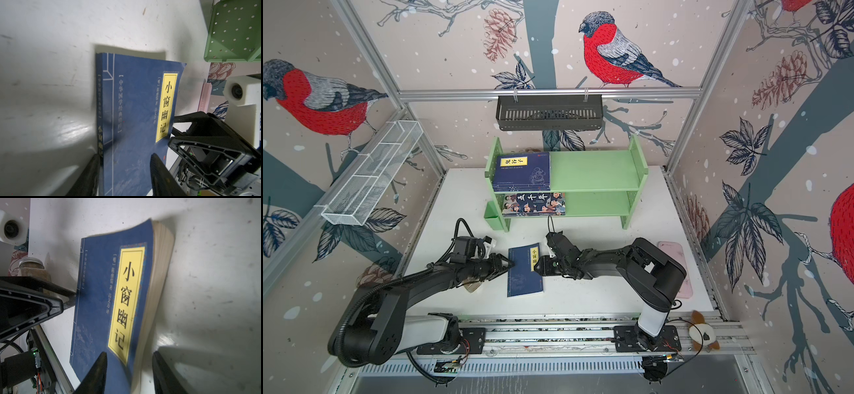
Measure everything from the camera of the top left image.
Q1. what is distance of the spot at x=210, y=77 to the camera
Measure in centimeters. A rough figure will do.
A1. 69 cm.

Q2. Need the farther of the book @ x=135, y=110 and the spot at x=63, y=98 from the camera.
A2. The book @ x=135, y=110.

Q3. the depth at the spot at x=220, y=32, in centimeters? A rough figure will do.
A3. 40 cm.

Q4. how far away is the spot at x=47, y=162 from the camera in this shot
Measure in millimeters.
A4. 66 mm.

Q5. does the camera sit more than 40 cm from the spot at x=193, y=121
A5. No.

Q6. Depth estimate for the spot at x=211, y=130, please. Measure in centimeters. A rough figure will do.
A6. 19 cm.

